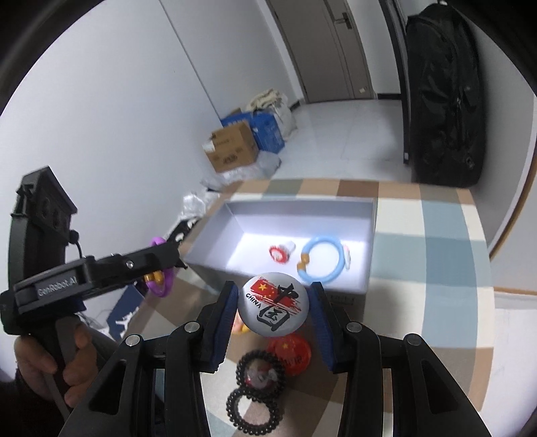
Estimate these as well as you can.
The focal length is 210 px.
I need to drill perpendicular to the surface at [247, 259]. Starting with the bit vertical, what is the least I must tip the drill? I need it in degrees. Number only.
2

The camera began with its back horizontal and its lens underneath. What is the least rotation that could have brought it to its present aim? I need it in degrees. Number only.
51

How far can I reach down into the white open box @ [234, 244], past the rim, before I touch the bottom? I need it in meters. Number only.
0.059

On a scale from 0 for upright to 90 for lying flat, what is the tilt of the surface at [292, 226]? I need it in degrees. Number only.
4

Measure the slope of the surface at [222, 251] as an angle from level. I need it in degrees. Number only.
88

